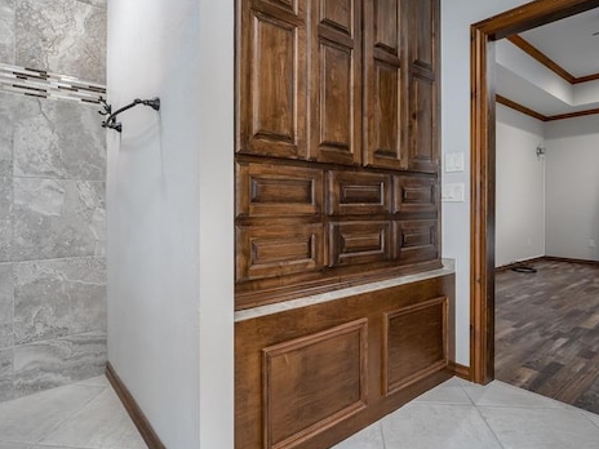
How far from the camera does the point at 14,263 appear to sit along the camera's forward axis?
79.5 inches

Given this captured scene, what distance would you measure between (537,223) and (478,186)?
5850 millimetres

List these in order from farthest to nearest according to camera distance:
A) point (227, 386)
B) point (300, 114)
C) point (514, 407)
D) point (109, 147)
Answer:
point (109, 147)
point (514, 407)
point (300, 114)
point (227, 386)

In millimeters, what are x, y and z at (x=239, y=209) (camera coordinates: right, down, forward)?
(-212, -51, 1319)

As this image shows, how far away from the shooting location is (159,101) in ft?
4.77

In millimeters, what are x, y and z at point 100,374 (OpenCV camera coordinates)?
(-1215, 920, 2271)

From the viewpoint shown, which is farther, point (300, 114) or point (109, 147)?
point (109, 147)

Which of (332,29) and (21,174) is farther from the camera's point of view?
(21,174)

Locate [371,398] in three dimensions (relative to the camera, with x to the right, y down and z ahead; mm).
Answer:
(338, 818, 1727)

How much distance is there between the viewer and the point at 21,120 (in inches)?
80.3

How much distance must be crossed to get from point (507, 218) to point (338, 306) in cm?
548

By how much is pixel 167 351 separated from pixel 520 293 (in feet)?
14.4

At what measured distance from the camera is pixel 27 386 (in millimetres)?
2051

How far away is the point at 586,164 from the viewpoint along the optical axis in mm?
6588

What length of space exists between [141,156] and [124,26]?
2.61ft

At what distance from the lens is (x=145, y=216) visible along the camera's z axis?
1.65 m

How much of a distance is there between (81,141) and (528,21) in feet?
8.48

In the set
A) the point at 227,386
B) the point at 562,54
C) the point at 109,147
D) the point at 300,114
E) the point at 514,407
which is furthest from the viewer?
the point at 562,54

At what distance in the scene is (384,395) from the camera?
1.79m

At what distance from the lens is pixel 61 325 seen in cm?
215

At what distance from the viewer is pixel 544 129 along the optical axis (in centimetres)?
703

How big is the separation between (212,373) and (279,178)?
0.74m

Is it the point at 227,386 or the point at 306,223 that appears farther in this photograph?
the point at 306,223
